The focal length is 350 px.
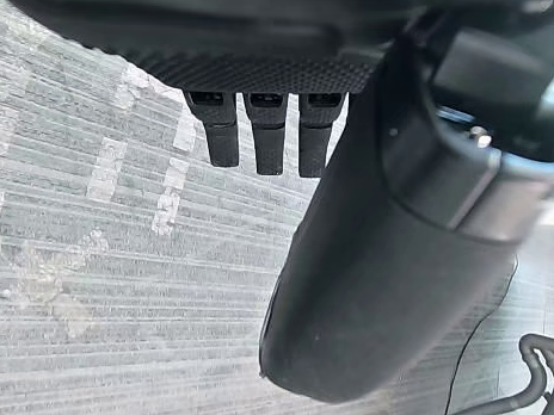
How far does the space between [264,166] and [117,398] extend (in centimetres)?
66.8

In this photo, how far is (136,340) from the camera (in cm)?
68.1

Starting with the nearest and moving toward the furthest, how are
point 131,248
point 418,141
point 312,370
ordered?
point 418,141 < point 312,370 < point 131,248

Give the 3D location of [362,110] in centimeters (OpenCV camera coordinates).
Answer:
(1.2, -1.4, 5.1)

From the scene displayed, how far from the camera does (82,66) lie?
1.961ft

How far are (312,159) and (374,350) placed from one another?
0.106m

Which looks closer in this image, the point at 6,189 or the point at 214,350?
the point at 6,189

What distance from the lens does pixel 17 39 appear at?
53.8 cm

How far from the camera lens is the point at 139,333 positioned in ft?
2.245

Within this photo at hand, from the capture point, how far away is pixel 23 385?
57.2cm

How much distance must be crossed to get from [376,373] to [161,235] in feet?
2.250

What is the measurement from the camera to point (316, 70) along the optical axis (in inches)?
2.88

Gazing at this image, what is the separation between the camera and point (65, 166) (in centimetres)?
59.6

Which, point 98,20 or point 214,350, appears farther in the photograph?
point 214,350

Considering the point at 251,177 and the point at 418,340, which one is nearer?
the point at 418,340

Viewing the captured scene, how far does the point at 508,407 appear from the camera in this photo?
106.3 cm

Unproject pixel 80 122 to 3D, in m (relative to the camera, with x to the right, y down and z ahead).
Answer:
(-0.328, -0.144, 0.601)

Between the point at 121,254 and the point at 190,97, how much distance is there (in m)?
0.614

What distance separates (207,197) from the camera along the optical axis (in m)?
0.763

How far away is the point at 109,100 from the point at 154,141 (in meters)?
0.102

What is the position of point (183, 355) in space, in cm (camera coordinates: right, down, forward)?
(-19.0, 30.0, 74.0)

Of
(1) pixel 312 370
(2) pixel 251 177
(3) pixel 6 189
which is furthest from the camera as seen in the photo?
(2) pixel 251 177

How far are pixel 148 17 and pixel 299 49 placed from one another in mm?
21
